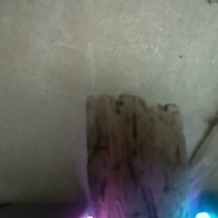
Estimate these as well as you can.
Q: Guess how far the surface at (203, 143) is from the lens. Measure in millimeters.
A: approx. 57 millimeters
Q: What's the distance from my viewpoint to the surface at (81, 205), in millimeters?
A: approx. 61 millimeters
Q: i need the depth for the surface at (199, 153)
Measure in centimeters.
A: approx. 5.7 centimeters
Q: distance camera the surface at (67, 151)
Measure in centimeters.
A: approx. 6.0 centimeters
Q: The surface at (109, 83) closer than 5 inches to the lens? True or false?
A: true
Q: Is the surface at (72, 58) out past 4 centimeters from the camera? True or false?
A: true
